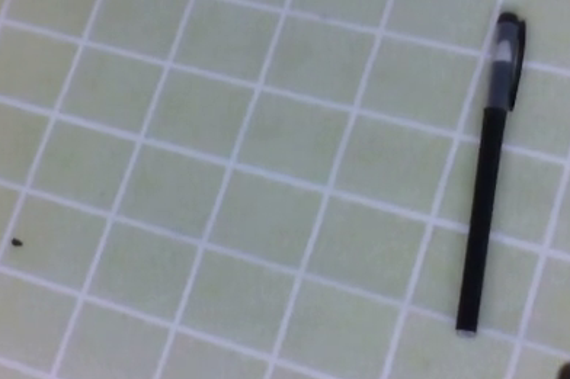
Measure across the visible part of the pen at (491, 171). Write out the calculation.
Physical size ≈ 14.6 cm
Edges: (469, 335), (513, 14)
Apparent size = sqrt((513 - 469)^2 + (335 - 14)^2) = 324 px
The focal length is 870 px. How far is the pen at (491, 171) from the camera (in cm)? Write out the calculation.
Distance from the camera = focal length * physical size / apparent size = 870 * 14.6 / 324 = 39.2 cm
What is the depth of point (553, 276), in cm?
36.7
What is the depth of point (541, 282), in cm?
36.7
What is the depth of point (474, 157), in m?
0.39
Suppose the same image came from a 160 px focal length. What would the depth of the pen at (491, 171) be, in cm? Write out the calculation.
Distance from the camera = focal length * physical size / apparent size = 160 * 14.6 / 324 = 7.2 cm
